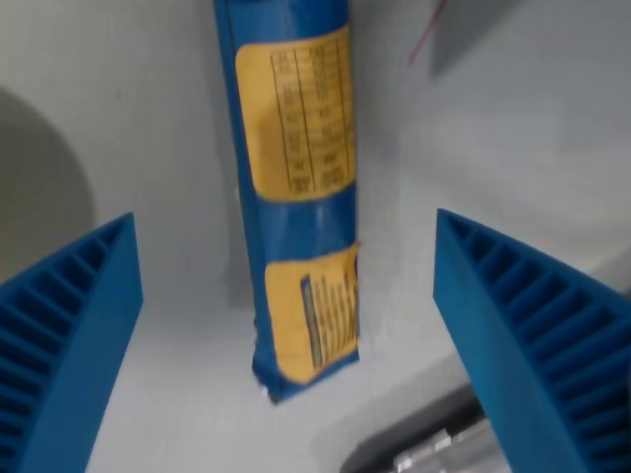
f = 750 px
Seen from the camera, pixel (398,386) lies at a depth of 30.2 centimeters.
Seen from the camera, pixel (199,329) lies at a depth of 28.8 centimeters.
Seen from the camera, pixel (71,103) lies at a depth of 24.8 centimeters.
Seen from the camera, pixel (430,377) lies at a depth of 30.1 centimeters.
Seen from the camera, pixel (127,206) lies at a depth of 26.5 centimeters.
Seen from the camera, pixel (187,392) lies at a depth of 30.1 centimeters.
